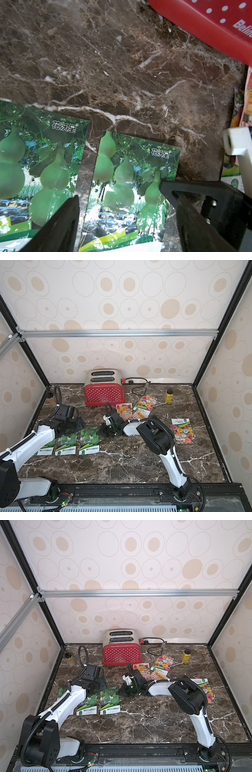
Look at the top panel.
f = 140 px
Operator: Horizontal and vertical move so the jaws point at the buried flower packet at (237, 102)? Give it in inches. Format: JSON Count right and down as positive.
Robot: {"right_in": 7.7, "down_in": -0.4}
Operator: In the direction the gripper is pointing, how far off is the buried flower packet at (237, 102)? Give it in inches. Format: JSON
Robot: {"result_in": 6.9}
